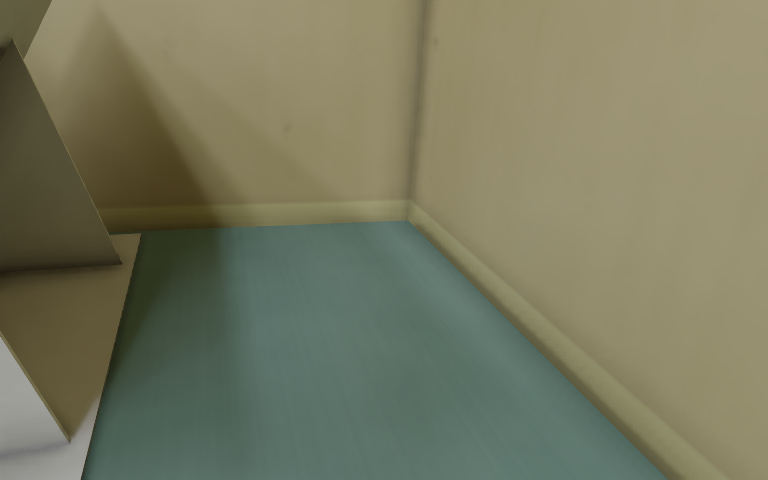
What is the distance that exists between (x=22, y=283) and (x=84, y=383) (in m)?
0.18

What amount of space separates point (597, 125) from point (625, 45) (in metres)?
0.05

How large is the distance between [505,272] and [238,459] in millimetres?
291

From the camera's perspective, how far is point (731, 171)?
0.898 feet

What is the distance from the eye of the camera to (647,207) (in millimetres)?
329

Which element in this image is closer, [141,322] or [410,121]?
[141,322]

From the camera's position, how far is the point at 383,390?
36.8cm

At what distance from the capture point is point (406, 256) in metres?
0.59

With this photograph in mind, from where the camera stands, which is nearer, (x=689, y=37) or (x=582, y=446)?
(x=689, y=37)

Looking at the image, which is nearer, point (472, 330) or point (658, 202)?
point (658, 202)

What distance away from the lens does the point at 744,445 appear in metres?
0.27

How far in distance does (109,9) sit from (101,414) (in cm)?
42.9

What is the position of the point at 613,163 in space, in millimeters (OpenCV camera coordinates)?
(152, -51, 355)

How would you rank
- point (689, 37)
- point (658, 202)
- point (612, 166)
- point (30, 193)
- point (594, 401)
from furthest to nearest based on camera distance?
point (30, 193), point (594, 401), point (612, 166), point (658, 202), point (689, 37)

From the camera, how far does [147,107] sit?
1.966 feet

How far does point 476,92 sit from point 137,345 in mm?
382

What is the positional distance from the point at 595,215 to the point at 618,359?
3.90 inches

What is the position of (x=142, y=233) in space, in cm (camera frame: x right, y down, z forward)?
(-27.5, -0.7, 60.8)

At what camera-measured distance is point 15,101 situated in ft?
1.46

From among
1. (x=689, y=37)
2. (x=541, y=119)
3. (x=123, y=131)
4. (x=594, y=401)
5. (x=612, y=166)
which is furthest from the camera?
(x=123, y=131)

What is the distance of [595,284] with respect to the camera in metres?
0.38

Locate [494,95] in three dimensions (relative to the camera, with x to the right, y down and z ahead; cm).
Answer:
(10.3, -13.5, 50.0)

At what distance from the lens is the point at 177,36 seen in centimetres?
58.3
